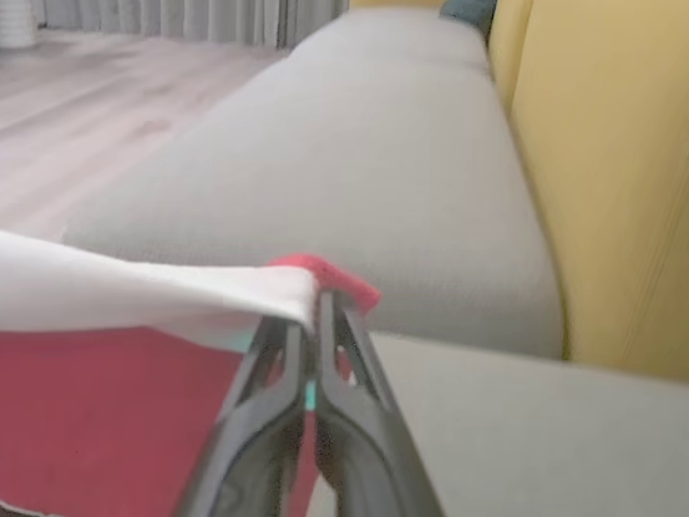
(1) how far between the spot at (x=511, y=248) and the spot at (x=515, y=258)
(Unit: meters) Reply in plain English.
Solution: It's about 0.018m.
(2) Which object has the greater depth, the spot at (x=145, y=204) or the wooden floor at (x=3, y=123)? Reply in plain English.
Solution: the wooden floor at (x=3, y=123)
(3) What is the depth value of the spot at (x=74, y=87) in meters? Reply in plain English.
Solution: Estimated at 2.528m.
